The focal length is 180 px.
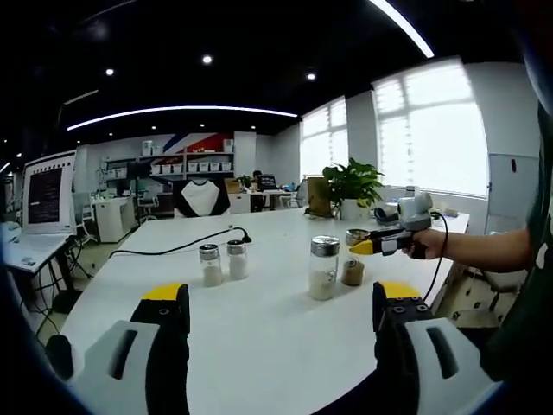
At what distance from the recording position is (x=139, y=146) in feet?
12.92

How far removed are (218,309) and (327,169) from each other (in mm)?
982

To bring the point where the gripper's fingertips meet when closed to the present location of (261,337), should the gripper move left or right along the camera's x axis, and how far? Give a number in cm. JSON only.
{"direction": "left", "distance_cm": 3.0}

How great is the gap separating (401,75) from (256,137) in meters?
4.57

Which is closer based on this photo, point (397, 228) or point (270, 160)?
point (397, 228)

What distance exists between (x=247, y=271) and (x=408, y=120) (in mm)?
2692

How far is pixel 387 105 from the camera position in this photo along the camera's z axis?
2.13 metres

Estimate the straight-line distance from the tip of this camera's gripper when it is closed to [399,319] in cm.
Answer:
8.7

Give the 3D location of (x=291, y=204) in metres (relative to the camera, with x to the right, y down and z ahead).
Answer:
(0.152, -0.016, 3.129)

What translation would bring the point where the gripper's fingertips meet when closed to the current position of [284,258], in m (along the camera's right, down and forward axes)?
(0.008, 0.106, 0.401)

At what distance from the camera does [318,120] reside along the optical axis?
12.345ft

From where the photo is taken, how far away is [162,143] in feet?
14.20

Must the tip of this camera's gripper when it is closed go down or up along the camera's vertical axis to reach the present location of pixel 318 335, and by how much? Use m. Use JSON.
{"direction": "down", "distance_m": 0.149}

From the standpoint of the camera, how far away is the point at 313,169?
4088 mm

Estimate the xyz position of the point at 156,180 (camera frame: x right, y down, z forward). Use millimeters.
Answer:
(-3542, -705, 4179)

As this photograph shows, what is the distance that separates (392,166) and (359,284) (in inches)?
97.98

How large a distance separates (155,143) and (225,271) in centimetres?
564.4

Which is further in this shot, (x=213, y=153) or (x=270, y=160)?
(x=270, y=160)

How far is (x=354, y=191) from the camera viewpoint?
38.03 inches

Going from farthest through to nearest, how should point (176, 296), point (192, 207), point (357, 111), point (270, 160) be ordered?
point (270, 160) → point (357, 111) → point (192, 207) → point (176, 296)

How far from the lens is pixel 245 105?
3.48m

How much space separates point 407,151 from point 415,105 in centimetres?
70.9

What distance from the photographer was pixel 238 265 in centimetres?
39.3

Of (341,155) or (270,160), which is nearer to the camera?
(341,155)

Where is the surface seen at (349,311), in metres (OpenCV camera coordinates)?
(0.121, 0.193, 0.272)

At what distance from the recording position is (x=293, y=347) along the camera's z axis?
19.9 centimetres

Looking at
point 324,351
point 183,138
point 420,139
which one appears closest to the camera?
point 324,351
